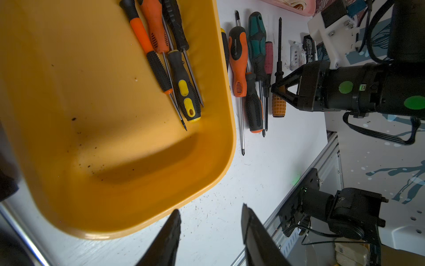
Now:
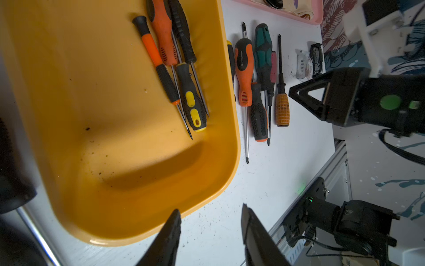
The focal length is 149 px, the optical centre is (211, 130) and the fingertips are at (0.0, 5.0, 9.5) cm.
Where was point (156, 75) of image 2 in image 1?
[147, 63]
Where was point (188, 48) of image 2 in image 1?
[180, 35]
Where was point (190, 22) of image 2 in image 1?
[181, 8]
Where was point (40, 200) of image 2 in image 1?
[22, 196]
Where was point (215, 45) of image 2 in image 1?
[208, 31]
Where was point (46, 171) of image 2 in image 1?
[27, 167]
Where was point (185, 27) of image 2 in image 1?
[176, 12]
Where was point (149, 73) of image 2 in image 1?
[139, 61]
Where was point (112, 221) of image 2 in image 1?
[104, 214]
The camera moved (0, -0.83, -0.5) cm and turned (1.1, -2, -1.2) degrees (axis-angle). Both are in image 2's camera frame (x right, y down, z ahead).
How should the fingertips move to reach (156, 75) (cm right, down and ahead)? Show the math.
In image 1: (147, 63)
Lens distortion: small
Without the rotation = (147, 63) rotated by (-1.1, 2, 1.2) degrees = (155, 66)
Shift in y = 66 - 75 = -9 px, too small to triangulate
Depth ~ 18.4 cm
Right of the camera ~ -6.8 cm
Down from the camera ~ -6.3 cm
Offset = (right, down, depth) - fingertips = (-6.8, -6.3, 18.4) - (0.0, 5.0, 9.5) = (-6.8, -11.3, 8.9) cm
Between the fingers? no
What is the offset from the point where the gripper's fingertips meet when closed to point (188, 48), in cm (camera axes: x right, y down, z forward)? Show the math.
In image 1: (180, 35)
Lens distortion: small
Without the rotation = (180, 35) rotated by (-1.1, 2, 1.2) degrees = (188, 39)
Shift in y = 39 - 48 = -9 px, too small to triangulate
Depth ~ 18.7 cm
Right of the camera ~ -2.9 cm
Down from the camera ~ -9.6 cm
Offset = (right, down, depth) - fingertips = (-2.9, -9.6, 18.7) - (0.0, 5.0, 9.5) = (-2.9, -14.6, 9.2) cm
Between the fingers? no
